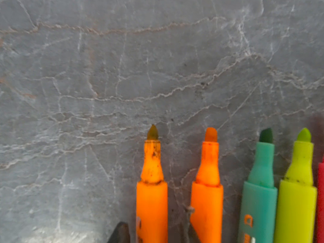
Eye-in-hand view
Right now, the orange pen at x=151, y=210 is 1.2 cm from the gripper tips.
